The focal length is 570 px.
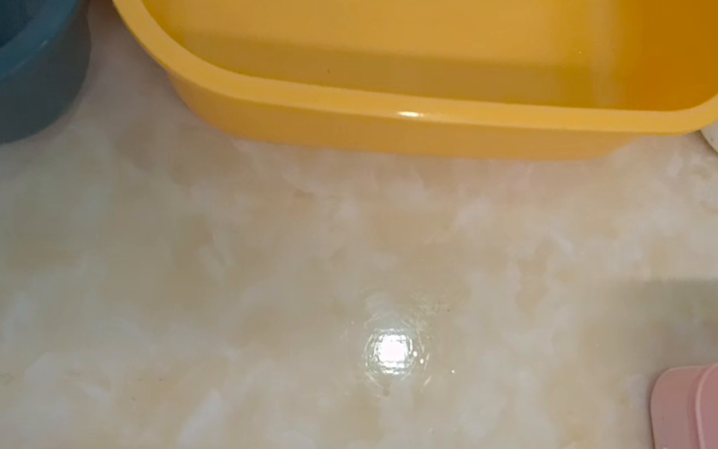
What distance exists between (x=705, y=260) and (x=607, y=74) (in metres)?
0.100

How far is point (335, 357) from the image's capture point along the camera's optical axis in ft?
0.798

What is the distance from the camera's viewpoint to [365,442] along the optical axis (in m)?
0.236

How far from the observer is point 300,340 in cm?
24.3

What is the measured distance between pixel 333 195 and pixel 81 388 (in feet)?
0.424

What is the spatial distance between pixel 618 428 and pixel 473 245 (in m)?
0.104

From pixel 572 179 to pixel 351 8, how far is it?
130 mm

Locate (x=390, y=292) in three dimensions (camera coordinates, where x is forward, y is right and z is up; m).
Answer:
(0.256, 0.014, -0.030)

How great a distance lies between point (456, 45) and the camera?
0.954ft

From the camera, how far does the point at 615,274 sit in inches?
10.98

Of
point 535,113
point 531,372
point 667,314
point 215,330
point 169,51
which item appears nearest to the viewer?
point 169,51

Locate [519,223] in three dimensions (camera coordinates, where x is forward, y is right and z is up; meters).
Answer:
(0.276, 0.076, -0.001)

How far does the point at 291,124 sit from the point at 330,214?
51mm

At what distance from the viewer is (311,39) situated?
277 millimetres

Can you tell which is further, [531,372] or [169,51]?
[531,372]

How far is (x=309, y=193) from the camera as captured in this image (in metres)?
0.261

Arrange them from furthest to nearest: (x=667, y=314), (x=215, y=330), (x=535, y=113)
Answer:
(x=667, y=314) > (x=215, y=330) > (x=535, y=113)

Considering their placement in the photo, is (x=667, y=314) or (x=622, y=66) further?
(x=622, y=66)

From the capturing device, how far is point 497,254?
0.270 meters

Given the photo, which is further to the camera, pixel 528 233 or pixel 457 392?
pixel 528 233

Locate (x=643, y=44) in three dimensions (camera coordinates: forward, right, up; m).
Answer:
(0.293, 0.137, 0.079)

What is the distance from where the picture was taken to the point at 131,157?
0.821 feet

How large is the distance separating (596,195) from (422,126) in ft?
0.418
